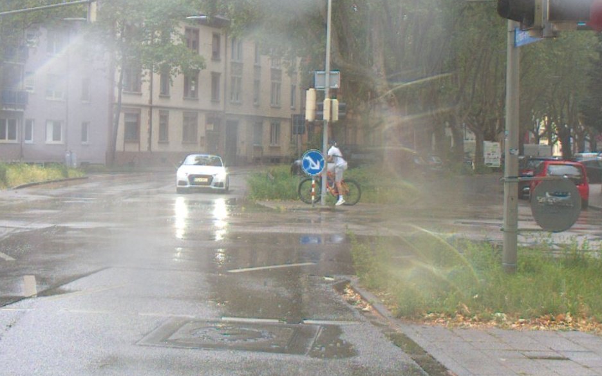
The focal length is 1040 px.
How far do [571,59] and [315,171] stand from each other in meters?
20.6

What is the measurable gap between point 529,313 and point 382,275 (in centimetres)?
220

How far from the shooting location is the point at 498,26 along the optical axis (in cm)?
748

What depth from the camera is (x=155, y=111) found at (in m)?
77.0

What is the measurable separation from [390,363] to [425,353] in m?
0.53

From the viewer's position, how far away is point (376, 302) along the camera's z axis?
10.3 m

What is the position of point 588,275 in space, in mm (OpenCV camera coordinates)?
(3007, 872, 11349)

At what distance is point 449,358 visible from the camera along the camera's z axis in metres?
7.74

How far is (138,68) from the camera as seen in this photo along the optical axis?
62218 mm

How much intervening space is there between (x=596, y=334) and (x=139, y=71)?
181ft

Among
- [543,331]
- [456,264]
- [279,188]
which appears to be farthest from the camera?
[279,188]

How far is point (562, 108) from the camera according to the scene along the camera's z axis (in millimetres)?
7454

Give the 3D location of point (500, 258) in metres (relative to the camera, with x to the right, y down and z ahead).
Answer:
(2.26, 0.76, 12.19)

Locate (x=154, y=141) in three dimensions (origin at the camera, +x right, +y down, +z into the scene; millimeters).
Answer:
(-10919, -3284, 77181)

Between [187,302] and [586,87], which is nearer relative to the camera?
[586,87]

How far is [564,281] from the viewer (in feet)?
35.3

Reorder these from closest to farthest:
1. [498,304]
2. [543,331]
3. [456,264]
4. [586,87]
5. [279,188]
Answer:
[586,87] → [543,331] → [498,304] → [456,264] → [279,188]

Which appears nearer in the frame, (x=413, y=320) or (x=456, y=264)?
(x=413, y=320)

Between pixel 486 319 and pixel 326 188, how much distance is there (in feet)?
67.7

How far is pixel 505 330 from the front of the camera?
903 centimetres

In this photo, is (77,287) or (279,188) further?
(279,188)

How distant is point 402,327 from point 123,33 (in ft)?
192

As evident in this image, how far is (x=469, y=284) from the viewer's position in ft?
34.3
